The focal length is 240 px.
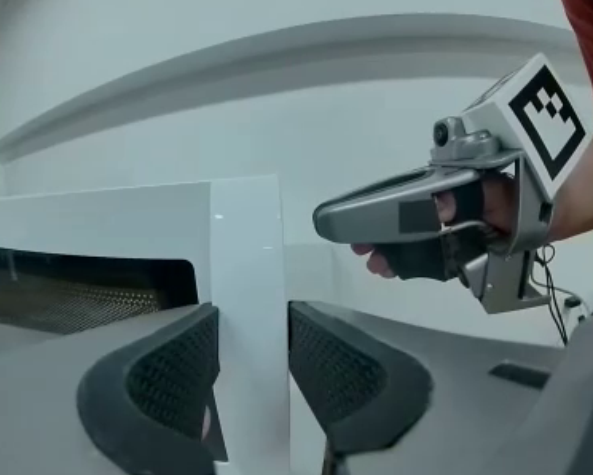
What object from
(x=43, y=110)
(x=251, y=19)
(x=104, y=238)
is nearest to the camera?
(x=104, y=238)

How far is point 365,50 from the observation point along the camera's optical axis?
2.261 feet

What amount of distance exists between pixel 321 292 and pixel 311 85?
76.3cm

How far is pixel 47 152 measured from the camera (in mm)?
981

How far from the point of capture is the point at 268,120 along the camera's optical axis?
796 millimetres

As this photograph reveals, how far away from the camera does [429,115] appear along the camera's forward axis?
2.379 ft

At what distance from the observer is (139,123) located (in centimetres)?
85.7

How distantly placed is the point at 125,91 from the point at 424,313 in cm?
158.3

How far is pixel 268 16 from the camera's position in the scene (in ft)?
1.82

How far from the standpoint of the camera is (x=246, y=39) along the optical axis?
591mm

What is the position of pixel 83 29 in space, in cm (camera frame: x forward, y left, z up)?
(60.5, 102.2, 98.2)

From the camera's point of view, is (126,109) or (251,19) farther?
(126,109)

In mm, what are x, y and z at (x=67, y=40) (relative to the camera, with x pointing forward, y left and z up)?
(627, 1170, 977)

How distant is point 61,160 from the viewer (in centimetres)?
97.6

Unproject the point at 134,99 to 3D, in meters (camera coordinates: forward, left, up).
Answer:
(0.828, 0.739, 0.617)

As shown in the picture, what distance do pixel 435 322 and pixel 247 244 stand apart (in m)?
1.03

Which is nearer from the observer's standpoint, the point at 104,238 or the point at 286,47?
the point at 104,238

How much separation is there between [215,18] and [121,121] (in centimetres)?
68.0

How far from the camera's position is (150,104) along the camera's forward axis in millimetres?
828

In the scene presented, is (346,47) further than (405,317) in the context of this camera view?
No

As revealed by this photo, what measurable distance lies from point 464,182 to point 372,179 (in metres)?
0.72

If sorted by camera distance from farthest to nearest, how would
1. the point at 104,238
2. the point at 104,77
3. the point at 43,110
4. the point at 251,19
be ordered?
1. the point at 43,110
2. the point at 104,77
3. the point at 251,19
4. the point at 104,238

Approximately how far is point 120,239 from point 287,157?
77.6cm
